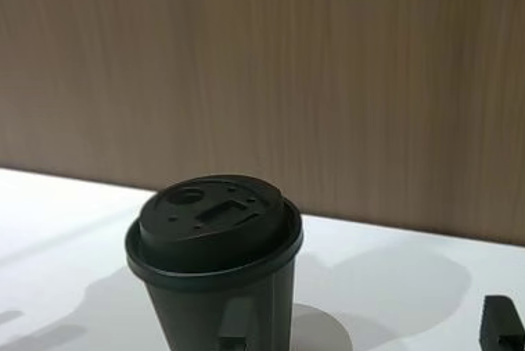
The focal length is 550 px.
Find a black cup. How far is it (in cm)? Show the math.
Location: (214, 244)
Opposite edges: (131, 266), (293, 286)
Size in the image = sqrt((293 - 131)^2 + (286 - 266)^2) = 163 px
Actual size: about 7.9 cm
Distance from the camera = focal length * actual size / size in the image = 550 * 7.9 / 163 = 26.7 cm
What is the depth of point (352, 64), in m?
0.411
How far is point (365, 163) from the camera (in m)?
0.447
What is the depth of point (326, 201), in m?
0.477
